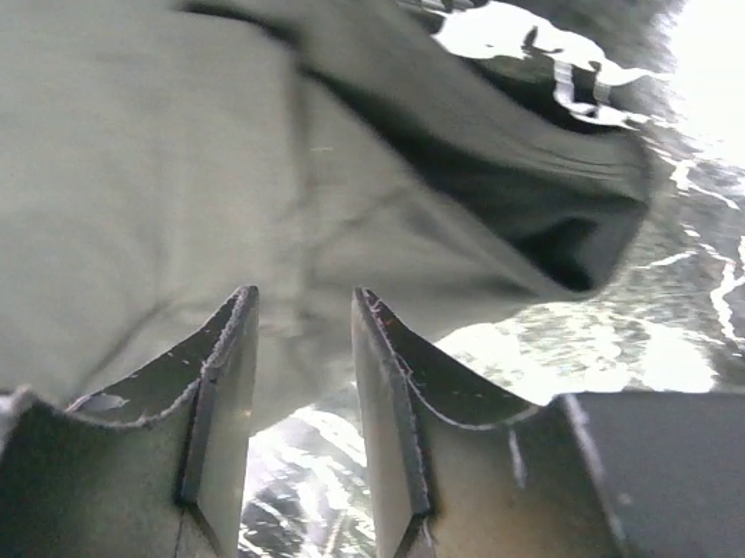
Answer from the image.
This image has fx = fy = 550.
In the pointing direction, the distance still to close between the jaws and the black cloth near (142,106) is 10.3 cm.
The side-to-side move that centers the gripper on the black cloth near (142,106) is 6.7 cm to the left.
